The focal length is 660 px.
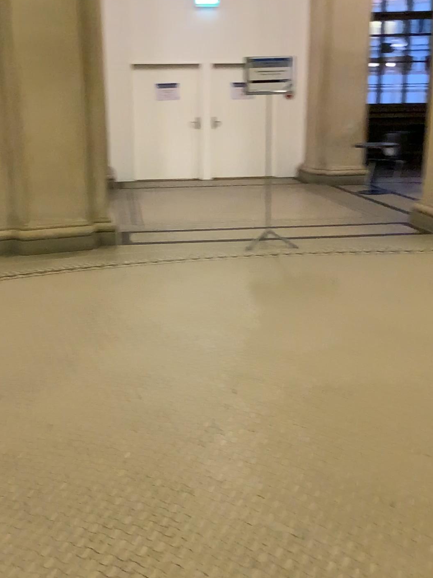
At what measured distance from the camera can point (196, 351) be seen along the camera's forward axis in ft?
12.0

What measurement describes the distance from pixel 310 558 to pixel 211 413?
990mm

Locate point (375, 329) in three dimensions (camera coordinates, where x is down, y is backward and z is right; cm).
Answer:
(24, -399, 95)

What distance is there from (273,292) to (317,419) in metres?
1.84

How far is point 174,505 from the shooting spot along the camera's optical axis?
7.53 feet

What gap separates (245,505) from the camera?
2304 mm

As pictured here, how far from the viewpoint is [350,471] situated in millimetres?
2511

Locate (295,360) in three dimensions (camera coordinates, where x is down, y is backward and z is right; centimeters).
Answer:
(38, -353, 42)

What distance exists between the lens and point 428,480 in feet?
8.04

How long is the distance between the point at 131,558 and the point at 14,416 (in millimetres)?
1100

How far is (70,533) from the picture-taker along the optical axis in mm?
2137

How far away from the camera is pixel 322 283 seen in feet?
16.1

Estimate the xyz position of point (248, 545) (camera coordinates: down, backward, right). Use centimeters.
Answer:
(80, -211, 10)

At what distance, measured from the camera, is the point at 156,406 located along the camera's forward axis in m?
3.01

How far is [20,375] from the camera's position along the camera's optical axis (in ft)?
10.9
